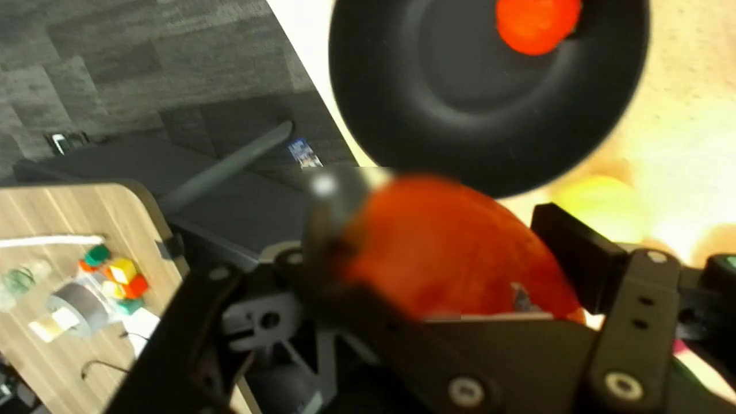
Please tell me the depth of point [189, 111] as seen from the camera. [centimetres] 155.0 centimetres, roughly.
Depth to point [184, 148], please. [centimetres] It's roughly 163.1 centimetres from the lens.
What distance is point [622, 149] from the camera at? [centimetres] Maybe 28.3 centimetres.
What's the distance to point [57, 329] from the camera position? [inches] It's roughly 37.6 inches from the lens.
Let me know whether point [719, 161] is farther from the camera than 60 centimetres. No
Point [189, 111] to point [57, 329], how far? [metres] My estimate is 0.870 metres.
